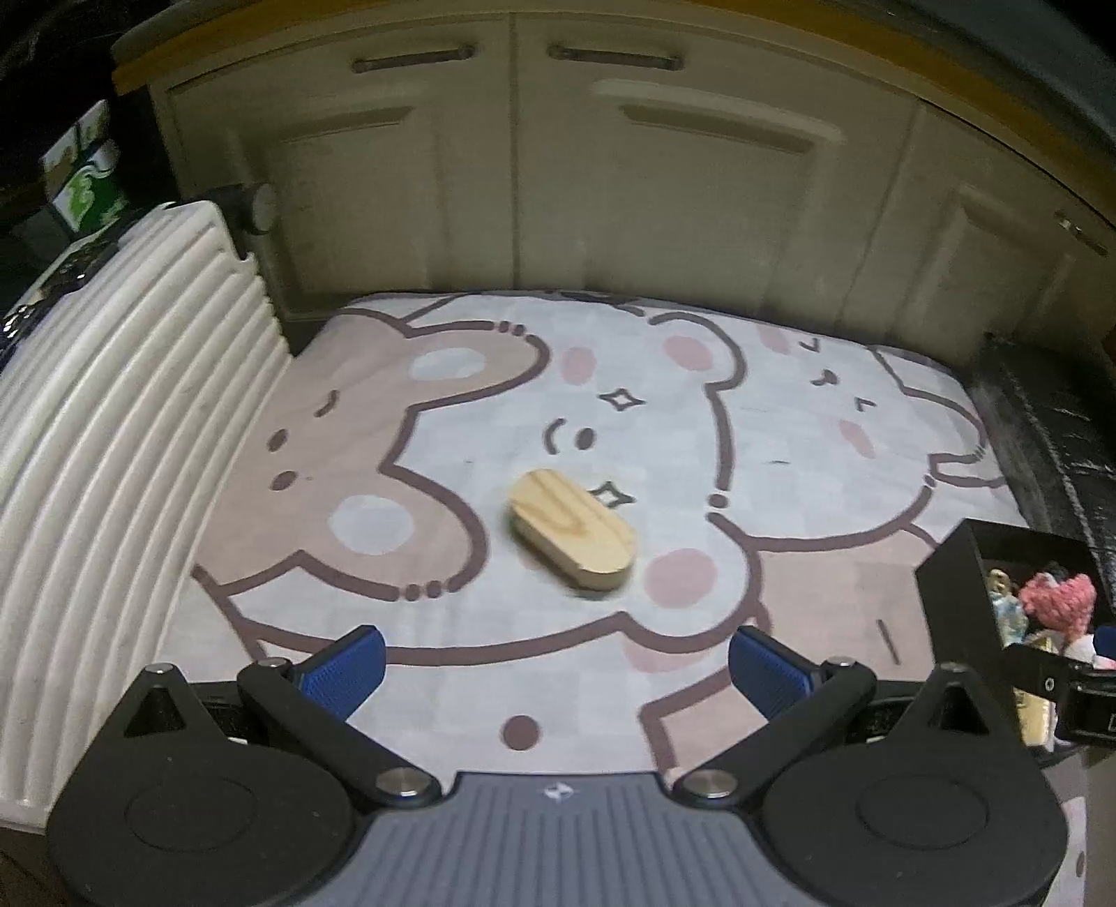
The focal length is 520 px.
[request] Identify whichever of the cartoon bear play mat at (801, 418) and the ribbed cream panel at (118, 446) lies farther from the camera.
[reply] The cartoon bear play mat.
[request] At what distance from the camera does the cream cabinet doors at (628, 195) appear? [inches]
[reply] The cream cabinet doors at (628, 195) sits about 16 inches away.
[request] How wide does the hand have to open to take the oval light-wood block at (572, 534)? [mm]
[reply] 49 millimeters, roughly.
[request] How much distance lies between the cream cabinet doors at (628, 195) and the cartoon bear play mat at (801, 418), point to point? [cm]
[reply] Just about 25 centimeters.
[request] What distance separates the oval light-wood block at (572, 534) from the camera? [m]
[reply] Roughly 0.32 meters.
